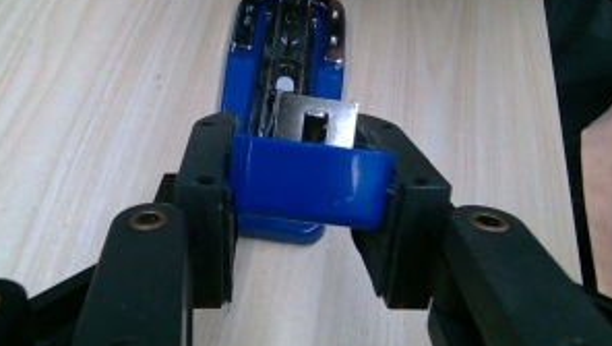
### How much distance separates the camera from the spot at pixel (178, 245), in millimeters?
about 66 millimeters

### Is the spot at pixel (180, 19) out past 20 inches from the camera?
no

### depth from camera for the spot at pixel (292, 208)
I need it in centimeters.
about 8 centimeters

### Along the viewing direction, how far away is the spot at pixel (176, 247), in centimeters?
about 7 centimeters

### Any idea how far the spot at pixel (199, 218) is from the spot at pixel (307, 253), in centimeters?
about 11 centimeters

